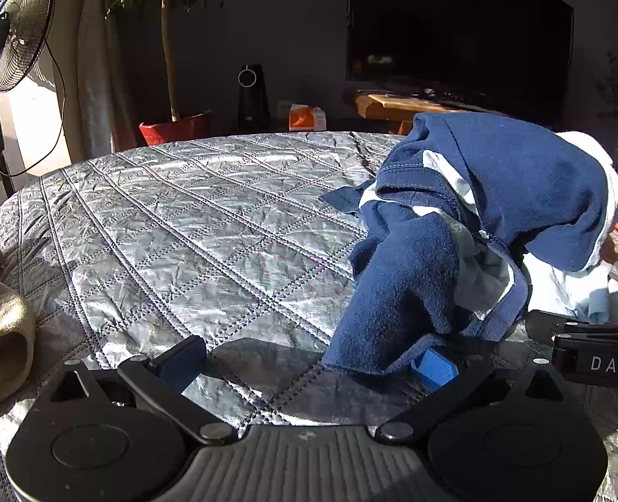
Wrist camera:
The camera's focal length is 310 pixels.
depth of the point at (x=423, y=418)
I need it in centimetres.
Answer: 6.2 cm
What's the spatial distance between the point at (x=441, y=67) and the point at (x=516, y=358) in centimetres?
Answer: 109.5 cm
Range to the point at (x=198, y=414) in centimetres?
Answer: 6.6 cm
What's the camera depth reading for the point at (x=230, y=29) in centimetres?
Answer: 84.6 cm
